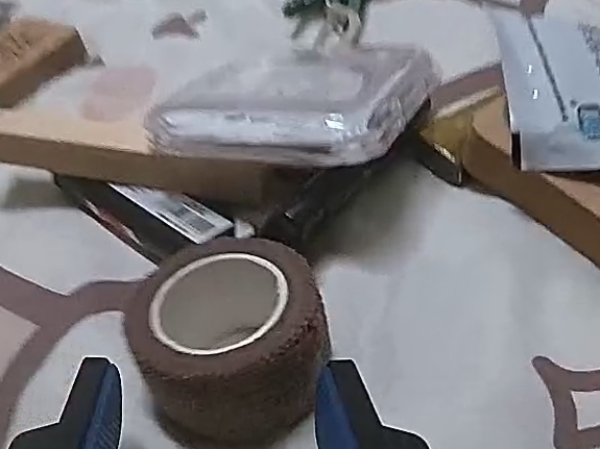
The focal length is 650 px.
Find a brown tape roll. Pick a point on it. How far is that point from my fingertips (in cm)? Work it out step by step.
Where the fingertips would meet: pixel (225, 391), depth ≈ 12.9 cm
Brown tape roll: pixel (228, 335), depth ≈ 13.0 cm
Forward = object depth − fingertip depth = 13.0 − 12.9 = 0.1 cm
Right of the fingertips ≈ 0.1 cm
Down from the fingertips ≈ -1.2 cm
Distance = √(forward² + right² + down²) = √(0.1² + 0.1² + (-1.2)²) = 1.2 cm
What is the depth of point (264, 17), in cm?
28.5
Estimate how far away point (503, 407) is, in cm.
12.0
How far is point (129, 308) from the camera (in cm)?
13.4
